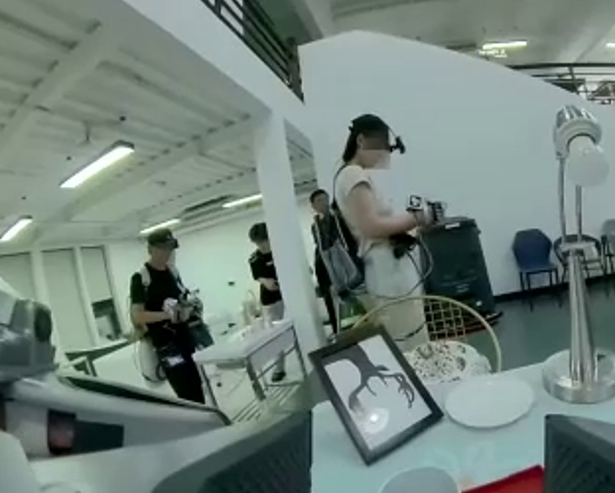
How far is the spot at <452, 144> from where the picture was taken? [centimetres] 271.1
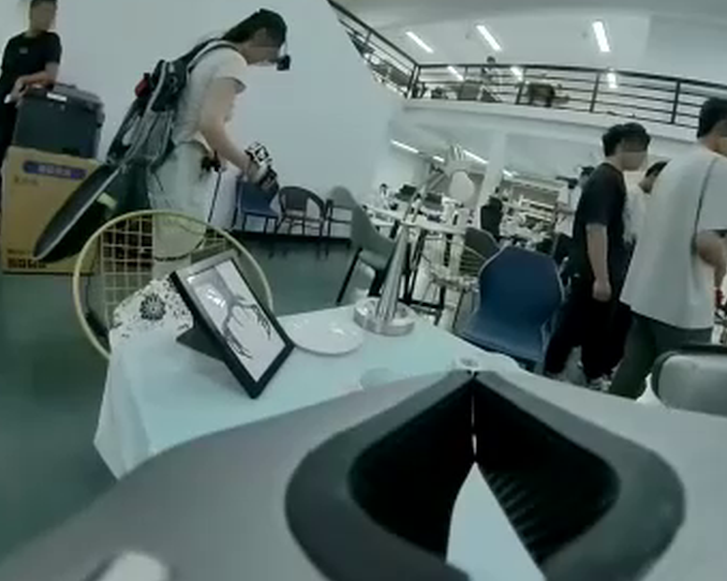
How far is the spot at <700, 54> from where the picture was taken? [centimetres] 194.0
